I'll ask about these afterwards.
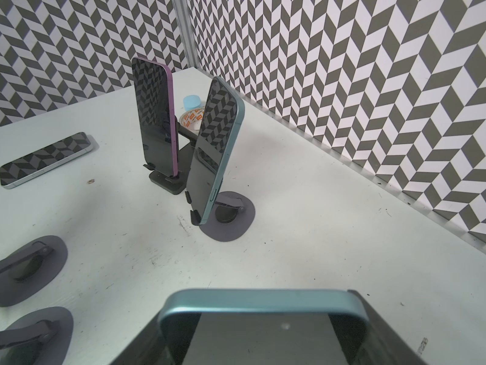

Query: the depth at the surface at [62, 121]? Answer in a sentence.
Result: The range from the camera to the surface at [62, 121] is 53.1 centimetres.
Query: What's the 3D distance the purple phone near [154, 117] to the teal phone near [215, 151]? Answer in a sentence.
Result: Between the purple phone near [154, 117] and the teal phone near [215, 151], the distance is 13.2 centimetres.
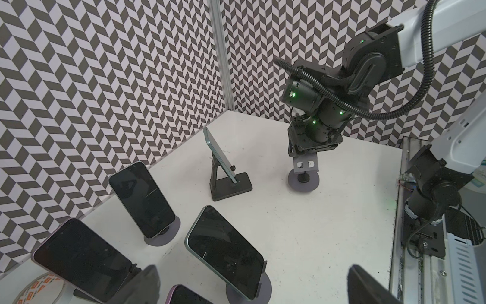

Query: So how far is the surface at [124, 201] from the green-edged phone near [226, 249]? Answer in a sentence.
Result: The distance from the surface at [124, 201] to the green-edged phone near [226, 249] is 23.5 centimetres.
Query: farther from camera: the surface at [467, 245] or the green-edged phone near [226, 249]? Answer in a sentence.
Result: Ranking the surface at [467, 245] and the green-edged phone near [226, 249] by depth, the farther comes out as the surface at [467, 245].
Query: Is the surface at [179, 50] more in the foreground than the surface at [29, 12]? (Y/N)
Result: N
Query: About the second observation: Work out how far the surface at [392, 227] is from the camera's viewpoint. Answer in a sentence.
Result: Along the camera's viewing axis, the surface at [392, 227] is 42.9 centimetres out.
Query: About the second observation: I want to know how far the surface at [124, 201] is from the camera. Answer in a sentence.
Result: The camera's distance to the surface at [124, 201] comes out to 40.7 centimetres.
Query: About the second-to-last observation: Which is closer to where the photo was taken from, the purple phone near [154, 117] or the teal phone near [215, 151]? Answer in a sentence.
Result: Comparing the purple phone near [154, 117] with the teal phone near [215, 151], the nearer to the camera is the teal phone.
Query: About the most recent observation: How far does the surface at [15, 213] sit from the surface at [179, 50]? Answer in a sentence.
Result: As the crow flies, the surface at [179, 50] to the surface at [15, 213] is 60.1 centimetres.
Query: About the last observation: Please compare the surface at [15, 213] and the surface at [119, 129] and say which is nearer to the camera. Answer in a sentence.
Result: In the comparison between the surface at [15, 213] and the surface at [119, 129], the closer to the camera is the surface at [15, 213].
